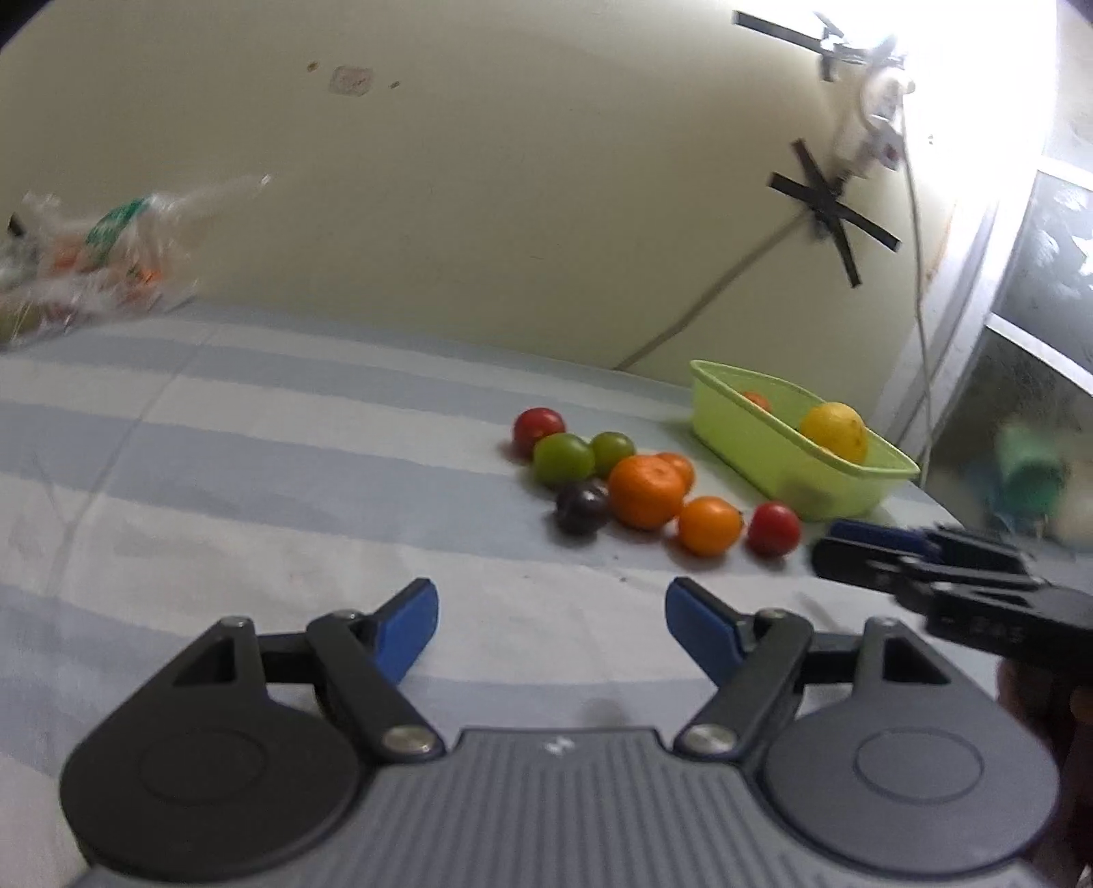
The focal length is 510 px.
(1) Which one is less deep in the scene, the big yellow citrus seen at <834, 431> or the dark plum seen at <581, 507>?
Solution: the dark plum
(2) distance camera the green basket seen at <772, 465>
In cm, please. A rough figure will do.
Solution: approximately 33 cm
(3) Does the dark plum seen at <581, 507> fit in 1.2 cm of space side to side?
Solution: nope
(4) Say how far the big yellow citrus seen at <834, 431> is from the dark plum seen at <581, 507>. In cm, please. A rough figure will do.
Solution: approximately 25 cm
